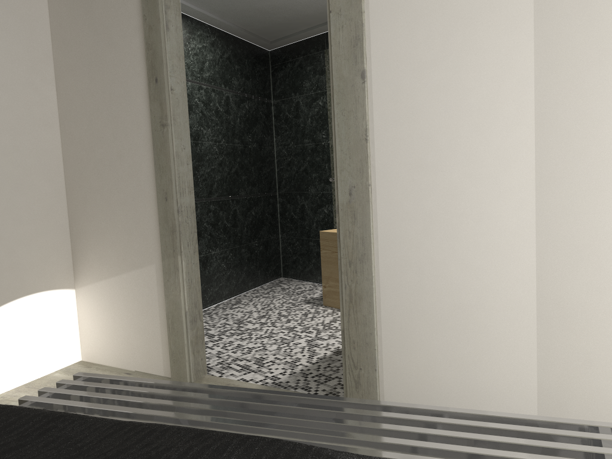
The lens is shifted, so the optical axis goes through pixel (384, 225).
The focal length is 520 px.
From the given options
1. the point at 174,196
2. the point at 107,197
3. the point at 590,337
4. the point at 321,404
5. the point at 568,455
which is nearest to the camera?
the point at 568,455

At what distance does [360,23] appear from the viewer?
2.46 m

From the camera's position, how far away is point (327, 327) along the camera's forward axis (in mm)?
4327

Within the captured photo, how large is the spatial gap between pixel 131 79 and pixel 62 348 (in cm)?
191

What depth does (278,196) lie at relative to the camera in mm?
6521

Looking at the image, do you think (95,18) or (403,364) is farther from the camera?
(95,18)

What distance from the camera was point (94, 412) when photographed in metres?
1.61

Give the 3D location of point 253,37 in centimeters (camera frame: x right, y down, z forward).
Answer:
(-145, -207, 576)

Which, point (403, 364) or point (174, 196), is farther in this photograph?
point (174, 196)

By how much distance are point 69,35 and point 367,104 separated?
7.58 feet

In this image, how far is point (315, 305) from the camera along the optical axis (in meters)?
5.09

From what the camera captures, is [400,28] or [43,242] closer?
[400,28]

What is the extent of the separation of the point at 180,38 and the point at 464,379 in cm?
256

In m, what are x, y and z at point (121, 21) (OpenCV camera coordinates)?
(-1.61, -1.25, 3.21)

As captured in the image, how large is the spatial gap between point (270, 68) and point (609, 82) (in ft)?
16.4

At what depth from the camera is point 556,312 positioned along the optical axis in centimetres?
233

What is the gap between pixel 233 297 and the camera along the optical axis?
219 inches

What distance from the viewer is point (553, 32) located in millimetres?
2221

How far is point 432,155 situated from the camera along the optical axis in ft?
8.00

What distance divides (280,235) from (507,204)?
15.1ft

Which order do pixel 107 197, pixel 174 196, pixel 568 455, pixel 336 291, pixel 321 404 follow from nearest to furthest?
pixel 568 455 < pixel 321 404 < pixel 174 196 < pixel 107 197 < pixel 336 291

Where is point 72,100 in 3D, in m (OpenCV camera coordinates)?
(-2.09, -0.84, 3.50)

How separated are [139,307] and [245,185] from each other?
2.61 metres
